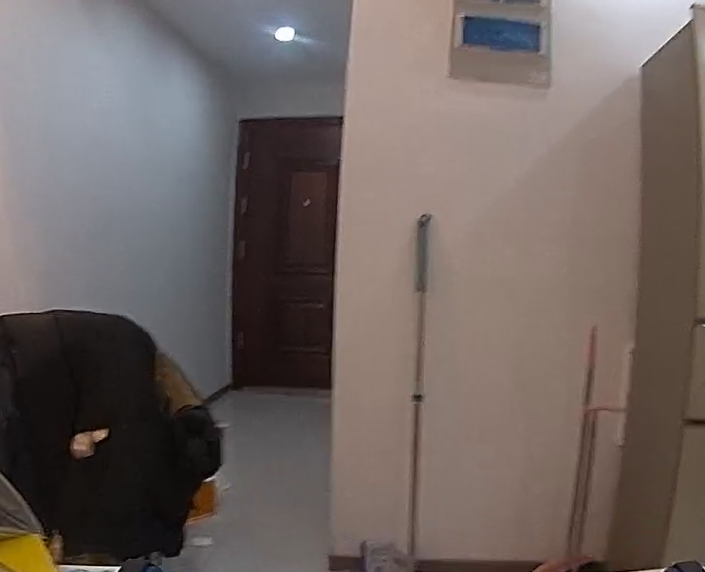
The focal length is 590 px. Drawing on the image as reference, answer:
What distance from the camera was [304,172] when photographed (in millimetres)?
4486

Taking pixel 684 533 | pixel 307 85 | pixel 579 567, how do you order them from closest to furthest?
pixel 684 533, pixel 579 567, pixel 307 85

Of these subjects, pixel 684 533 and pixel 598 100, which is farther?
pixel 598 100

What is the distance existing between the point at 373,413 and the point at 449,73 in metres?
1.108

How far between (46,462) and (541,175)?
1.638 m

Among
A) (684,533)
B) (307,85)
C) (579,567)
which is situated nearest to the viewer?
(684,533)

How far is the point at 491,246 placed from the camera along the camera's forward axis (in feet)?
5.748

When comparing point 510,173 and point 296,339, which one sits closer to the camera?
point 510,173

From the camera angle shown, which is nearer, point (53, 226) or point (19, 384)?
point (19, 384)

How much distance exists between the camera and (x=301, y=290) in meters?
4.490

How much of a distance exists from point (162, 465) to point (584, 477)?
3.825 feet

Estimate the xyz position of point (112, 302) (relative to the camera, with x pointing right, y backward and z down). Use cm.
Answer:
(-121.6, -278.8, 4.2)

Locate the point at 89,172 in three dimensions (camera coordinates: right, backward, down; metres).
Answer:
(-1.230, -2.520, -0.574)

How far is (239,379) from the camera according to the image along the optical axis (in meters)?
4.583

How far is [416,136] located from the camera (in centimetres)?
177.9

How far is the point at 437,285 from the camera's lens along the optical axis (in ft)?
5.815

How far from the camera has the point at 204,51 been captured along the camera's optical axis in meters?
3.725

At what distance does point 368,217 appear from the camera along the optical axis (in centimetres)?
180.0

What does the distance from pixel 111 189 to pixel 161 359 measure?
1.577m

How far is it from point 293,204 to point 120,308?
1938mm

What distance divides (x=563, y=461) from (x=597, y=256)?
2.184ft

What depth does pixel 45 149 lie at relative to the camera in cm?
214.5

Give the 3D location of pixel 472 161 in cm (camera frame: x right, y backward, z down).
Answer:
(35.9, -175.7, -39.2)
